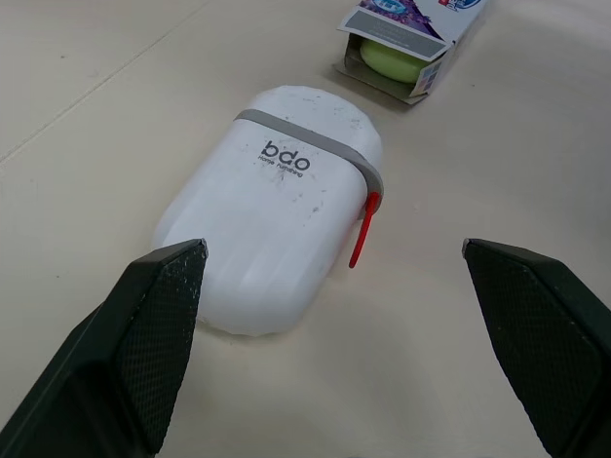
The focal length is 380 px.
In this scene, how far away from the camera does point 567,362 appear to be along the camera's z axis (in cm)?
6.4

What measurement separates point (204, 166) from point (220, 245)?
4.0 cm

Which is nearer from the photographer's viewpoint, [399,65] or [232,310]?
[232,310]

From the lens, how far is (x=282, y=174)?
0.469 ft

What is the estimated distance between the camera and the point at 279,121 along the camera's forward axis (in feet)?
0.517

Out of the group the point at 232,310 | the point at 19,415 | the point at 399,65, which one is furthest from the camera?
the point at 399,65

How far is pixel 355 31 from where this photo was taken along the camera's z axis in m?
0.204

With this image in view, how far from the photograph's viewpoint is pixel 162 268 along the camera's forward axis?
0.075 meters

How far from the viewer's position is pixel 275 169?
14.4cm

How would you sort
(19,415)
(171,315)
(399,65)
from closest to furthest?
1. (19,415)
2. (171,315)
3. (399,65)

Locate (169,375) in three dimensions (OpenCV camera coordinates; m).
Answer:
(-0.027, 0.029, 0.075)

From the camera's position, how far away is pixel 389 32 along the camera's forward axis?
0.668ft

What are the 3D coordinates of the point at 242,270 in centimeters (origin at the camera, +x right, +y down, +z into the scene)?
(-2.0, 1.3, 12.2)

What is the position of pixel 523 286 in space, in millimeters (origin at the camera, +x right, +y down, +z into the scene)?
(44, 11, 76)

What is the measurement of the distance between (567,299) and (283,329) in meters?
0.086

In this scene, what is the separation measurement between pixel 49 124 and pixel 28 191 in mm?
48

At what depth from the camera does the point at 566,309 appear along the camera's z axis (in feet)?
0.214

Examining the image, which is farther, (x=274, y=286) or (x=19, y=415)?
(x=274, y=286)

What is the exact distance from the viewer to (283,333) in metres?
0.140

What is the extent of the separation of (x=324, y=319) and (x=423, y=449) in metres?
0.053

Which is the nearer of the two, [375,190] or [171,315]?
[171,315]

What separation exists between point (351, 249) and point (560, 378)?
0.102 meters

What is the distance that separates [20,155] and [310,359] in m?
0.176
